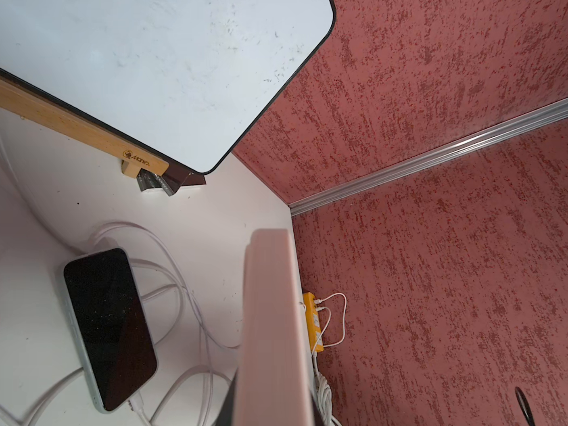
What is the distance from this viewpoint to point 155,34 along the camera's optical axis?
10.65 inches

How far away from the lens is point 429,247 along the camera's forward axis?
796 mm

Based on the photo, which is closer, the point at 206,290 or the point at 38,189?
the point at 38,189

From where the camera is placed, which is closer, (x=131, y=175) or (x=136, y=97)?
(x=136, y=97)

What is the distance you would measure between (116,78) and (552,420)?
0.953 meters

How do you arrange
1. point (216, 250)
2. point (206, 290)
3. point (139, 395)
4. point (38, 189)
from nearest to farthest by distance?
point (38, 189)
point (139, 395)
point (206, 290)
point (216, 250)

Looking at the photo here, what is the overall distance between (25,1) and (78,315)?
0.253 m

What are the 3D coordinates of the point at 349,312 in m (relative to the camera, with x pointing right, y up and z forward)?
(0.192, -0.281, 0.824)

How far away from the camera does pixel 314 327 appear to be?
80.0 centimetres

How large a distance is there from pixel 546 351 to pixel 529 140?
50.7 cm

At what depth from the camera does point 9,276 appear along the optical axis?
0.223 m

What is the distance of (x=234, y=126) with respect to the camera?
1.361 ft

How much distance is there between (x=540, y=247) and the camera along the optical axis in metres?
0.694

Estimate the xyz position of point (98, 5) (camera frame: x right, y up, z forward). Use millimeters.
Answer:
(-162, 169, 230)

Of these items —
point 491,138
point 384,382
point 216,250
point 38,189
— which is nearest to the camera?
point 38,189

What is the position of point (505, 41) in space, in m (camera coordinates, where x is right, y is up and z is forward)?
(0.440, 0.320, 0.576)

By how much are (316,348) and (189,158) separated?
0.623 meters

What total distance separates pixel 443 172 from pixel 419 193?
89mm

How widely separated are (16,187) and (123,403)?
0.234 m

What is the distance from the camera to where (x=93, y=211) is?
1.019ft

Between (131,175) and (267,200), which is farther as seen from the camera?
(267,200)

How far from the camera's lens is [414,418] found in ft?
2.214

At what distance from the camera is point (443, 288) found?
0.747 m
